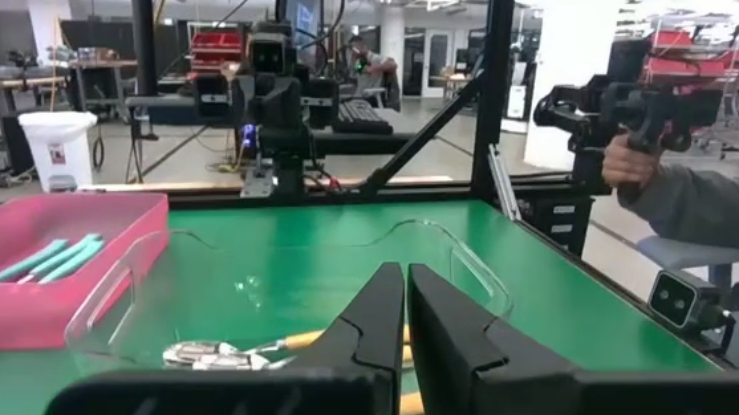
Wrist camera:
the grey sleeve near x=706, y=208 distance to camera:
542 mm
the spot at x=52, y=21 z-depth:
3964 mm
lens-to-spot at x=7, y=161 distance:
3555 mm
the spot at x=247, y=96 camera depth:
530 mm
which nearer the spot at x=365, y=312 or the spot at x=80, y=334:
The spot at x=365, y=312
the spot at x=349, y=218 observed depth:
701 mm
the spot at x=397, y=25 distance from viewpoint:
4057 mm
